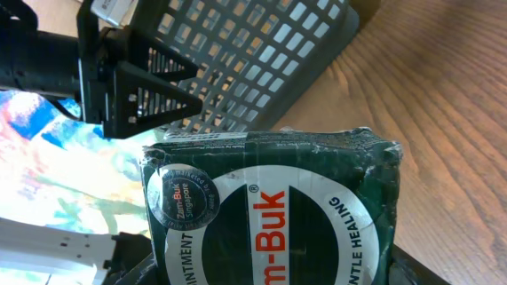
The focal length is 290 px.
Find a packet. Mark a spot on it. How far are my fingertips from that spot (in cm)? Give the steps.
Where the fingertips would meet: pixel (264, 264), depth ≈ 9.5 cm
Packet: pixel (270, 201), depth ≈ 7.0 cm
Forward = object depth - fingertip depth = 7.0 - 9.5 = -2.5 cm
Right of the fingertips ≈ 0.2 cm
Down from the fingertips ≈ -2.5 cm
Total distance = √(forward² + right² + down²) = √((-2.5)² + 0.2² + (-2.5)²) = 3.5 cm
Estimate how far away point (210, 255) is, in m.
0.07
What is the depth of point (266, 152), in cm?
6.7
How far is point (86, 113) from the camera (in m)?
0.25
